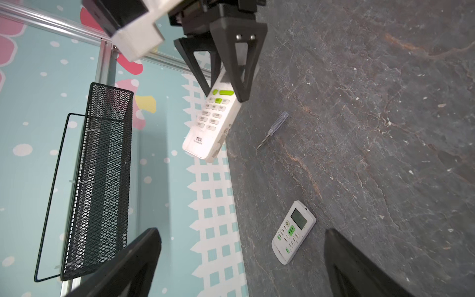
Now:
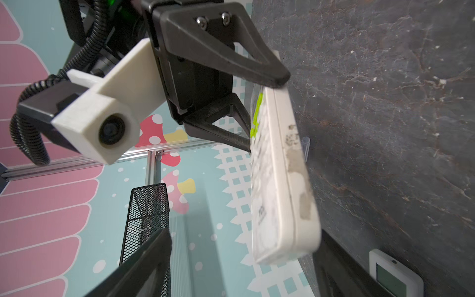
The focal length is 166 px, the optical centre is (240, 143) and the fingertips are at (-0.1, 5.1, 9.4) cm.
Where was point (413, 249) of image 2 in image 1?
[319, 205]
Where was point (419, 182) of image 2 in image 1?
[344, 171]
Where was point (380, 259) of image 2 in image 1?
[299, 206]
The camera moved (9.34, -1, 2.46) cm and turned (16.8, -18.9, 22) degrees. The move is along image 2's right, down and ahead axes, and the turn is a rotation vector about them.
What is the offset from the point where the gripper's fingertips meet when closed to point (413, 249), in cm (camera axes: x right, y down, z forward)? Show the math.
In image 1: (319, 205)
Lens distortion: small, but non-square pixels can throw off triangulation
Depth by eye ≈ 20.4 cm
Right of the camera ≈ 21.3 cm
Down from the camera ≈ 12.3 cm
Offset = (right, down, depth) − fingertips = (21.3, 12.3, 20.4) − (-0.1, 5.1, 9.4) = (21.4, 7.2, 11.0) cm
If I closed now, would that point be between the fingertips? no
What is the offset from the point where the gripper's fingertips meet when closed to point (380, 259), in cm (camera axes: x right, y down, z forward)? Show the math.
In image 1: (299, 206)
Lens distortion: small, but non-square pixels can throw off triangulation
Depth by eye ≈ 22.9 cm
Right of the camera ≈ 19.3 cm
Down from the camera ≈ 15.0 cm
Offset = (right, down, depth) − fingertips = (19.3, 15.0, 22.9) − (-0.1, 5.1, 9.4) = (19.4, 9.9, 13.5) cm
If I closed now, would that point be between the fingertips? no
